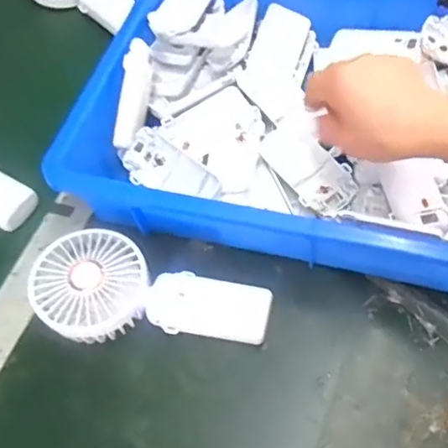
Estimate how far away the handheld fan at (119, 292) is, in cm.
41.7
